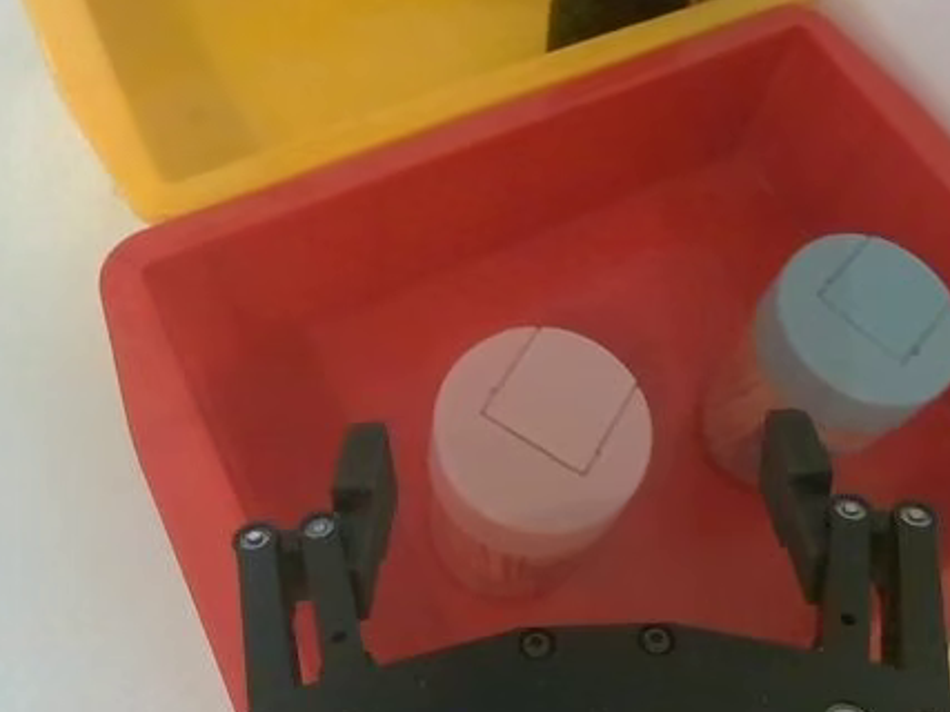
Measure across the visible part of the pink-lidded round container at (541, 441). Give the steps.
Real span ≈ 4.7 cm
Edges: (430, 461), (648, 461)
Span in the image = 648 − 430 = 218 px
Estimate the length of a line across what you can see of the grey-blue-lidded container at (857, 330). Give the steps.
Real span ≈ 4.6 cm
Edges: (787, 265), (925, 403)
Span in the image = √((925 − 787)² + (403 − 265)²) = 195 px
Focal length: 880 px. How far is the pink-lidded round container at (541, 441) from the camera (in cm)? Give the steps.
Distance from the camera = focal length × real span ÷ span in the image = 880 × 4.7 ÷ 218 = 19.0 cm
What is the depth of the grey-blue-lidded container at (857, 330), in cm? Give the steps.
Distance from the camera = focal length × real span ÷ span in the image = 880 × 4.6 ÷ 195 = 20.8 cm
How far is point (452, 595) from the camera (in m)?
0.25
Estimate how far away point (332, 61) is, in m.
0.34
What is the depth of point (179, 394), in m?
0.20
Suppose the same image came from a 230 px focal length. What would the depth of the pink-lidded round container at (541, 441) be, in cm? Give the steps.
Distance from the camera = focal length × real span ÷ span in the image = 230 × 4.7 ÷ 218 = 5.0 cm
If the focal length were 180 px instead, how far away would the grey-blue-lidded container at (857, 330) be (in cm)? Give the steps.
Distance from the camera = focal length × real span ÷ span in the image = 180 × 4.6 ÷ 195 = 4.2 cm
